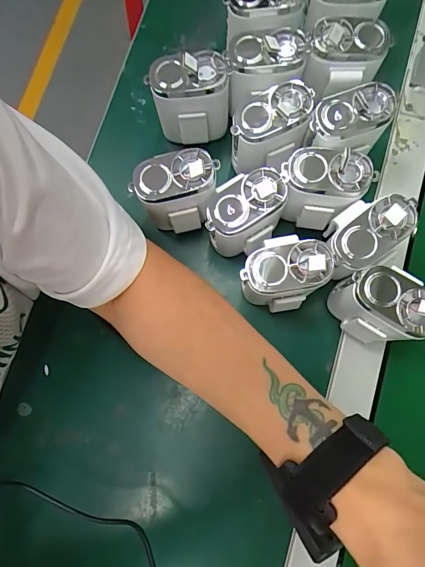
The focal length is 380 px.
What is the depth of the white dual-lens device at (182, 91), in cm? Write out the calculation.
Edge pixels: (185, 51), (185, 145)
Physical span: about 8.6 cm
Apparent span = 145 - 51 = 94 px
Depth = focal length * physical span / apparent span = 380 * 8.6 / 94 = 34.8 cm
